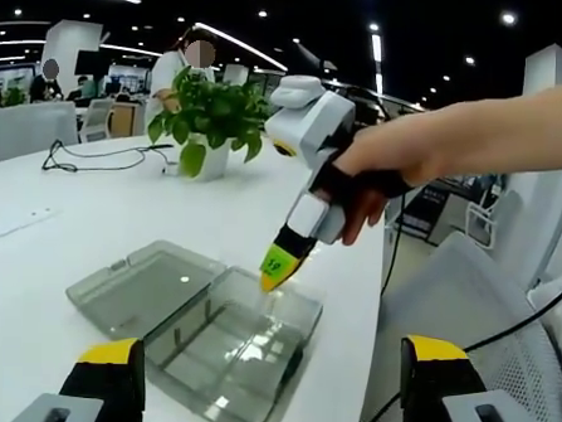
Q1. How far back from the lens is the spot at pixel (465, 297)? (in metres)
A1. 0.221 m

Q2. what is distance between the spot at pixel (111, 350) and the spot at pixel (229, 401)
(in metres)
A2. 0.157 m

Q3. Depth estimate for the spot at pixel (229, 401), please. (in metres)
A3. 0.180 m

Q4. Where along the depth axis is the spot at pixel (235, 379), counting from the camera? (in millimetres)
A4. 202 mm

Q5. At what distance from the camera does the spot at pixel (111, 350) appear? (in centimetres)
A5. 7.1 cm

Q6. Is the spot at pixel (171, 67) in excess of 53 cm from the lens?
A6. Yes

